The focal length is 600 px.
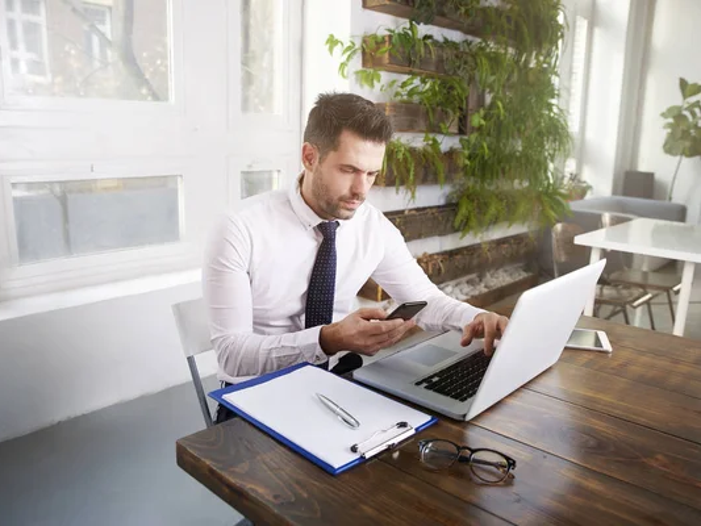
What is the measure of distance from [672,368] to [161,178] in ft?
6.93

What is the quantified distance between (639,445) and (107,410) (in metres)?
2.07

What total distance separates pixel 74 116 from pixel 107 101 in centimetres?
15

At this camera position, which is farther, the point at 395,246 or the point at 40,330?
the point at 40,330

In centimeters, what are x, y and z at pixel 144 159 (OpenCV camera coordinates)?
(-86, -43, 251)

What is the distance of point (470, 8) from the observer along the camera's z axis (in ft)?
11.2

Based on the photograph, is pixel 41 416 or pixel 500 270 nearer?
pixel 41 416

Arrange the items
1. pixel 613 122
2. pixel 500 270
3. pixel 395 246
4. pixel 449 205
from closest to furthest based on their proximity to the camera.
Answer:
pixel 395 246
pixel 449 205
pixel 500 270
pixel 613 122

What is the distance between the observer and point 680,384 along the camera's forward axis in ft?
3.94

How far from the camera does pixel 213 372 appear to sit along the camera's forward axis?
2808 millimetres

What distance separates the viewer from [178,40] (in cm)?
253

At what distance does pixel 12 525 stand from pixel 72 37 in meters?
1.70

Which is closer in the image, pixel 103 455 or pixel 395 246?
pixel 395 246

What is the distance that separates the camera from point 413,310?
3.90ft

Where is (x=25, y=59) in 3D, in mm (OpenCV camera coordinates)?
(-1168, -731, 2166)

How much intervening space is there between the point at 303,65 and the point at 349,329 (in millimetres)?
2162

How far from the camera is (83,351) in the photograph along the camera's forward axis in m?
2.32

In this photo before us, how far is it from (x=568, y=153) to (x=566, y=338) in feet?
11.4

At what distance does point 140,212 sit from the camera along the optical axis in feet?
8.45

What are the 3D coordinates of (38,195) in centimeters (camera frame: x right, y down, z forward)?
(-119, -26, 229)

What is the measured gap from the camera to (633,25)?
16.6 ft

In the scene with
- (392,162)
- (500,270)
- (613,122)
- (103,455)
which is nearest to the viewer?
(103,455)

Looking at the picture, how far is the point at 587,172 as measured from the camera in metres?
5.61
